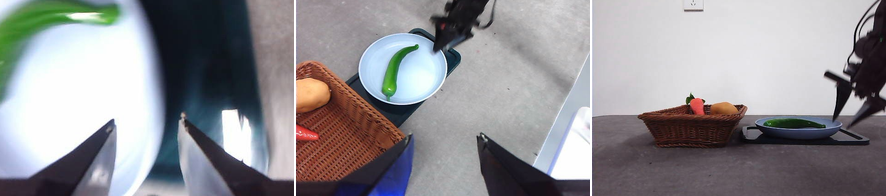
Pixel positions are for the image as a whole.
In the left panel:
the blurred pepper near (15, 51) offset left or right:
Left by 8.8 cm
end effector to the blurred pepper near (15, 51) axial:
7.1 cm
